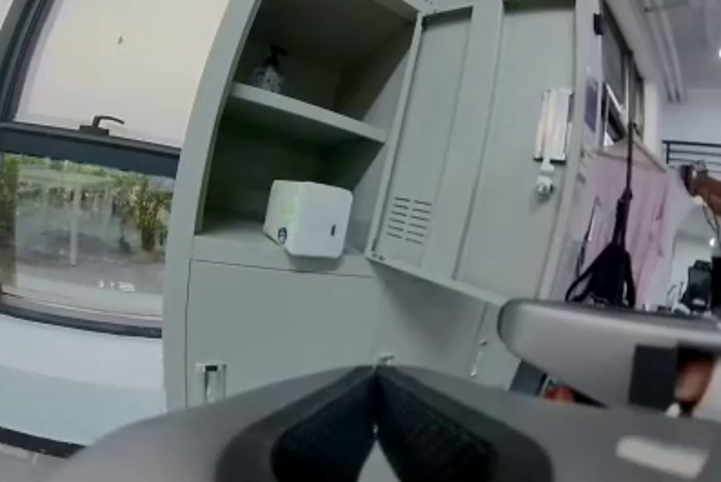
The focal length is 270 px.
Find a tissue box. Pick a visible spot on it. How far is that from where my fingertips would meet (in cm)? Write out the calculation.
Where the fingertips would meet: at (383, 356), depth ≈ 11.0 cm
Tissue box: at (309, 219), depth ≈ 33.2 cm
Ahead = object depth - fingertip depth = 33.2 - 11.0 = 22.2 cm
Right of the fingertips ≈ -7.5 cm
Down from the fingertips ≈ -6.8 cm
Distance = sqrt(ahead^2 + right^2 + down^2) = sqrt(22.2^2 + (-7.5)^2 + (-6.8)^2) = 24.4 cm
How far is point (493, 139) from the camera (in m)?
0.310
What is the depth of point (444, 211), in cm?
33.7
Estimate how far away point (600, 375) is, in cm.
6.0
